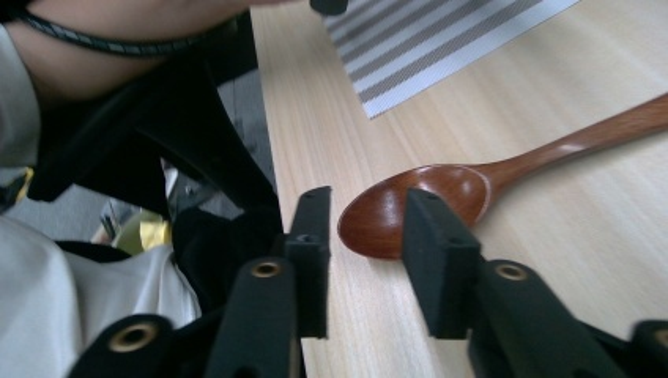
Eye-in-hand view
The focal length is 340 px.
By my estimate, the point at (224, 249) is 12 inches from the camera.
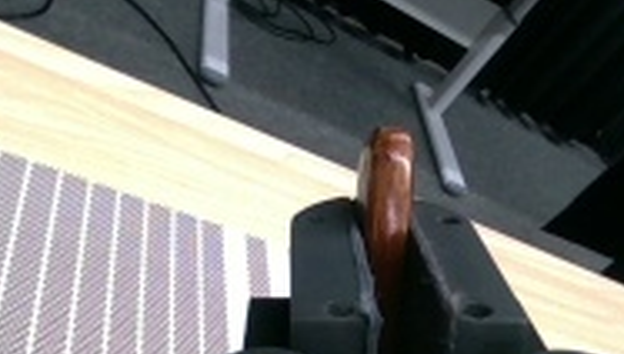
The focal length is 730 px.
By my estimate, the point at (505, 81) is 104 inches from the camera.
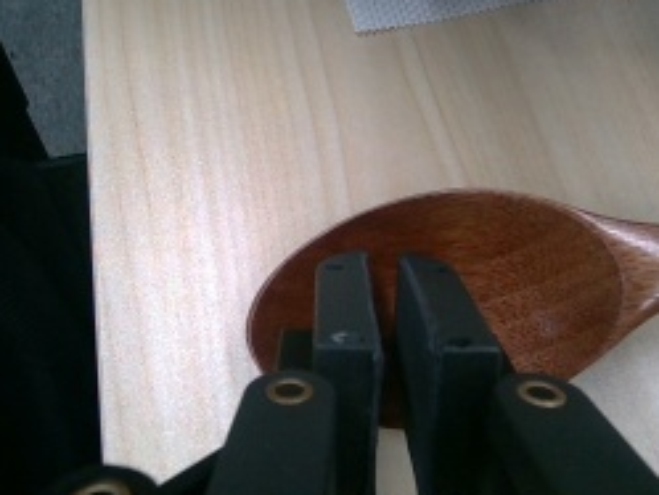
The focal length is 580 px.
By my estimate, the point at (181, 67) is 6 inches from the camera.
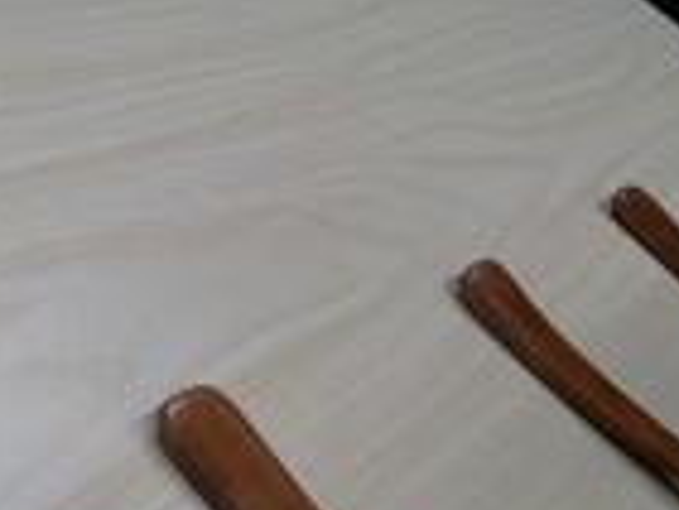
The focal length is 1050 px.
By my estimate, the point at (638, 267) is 13 inches from the camera.
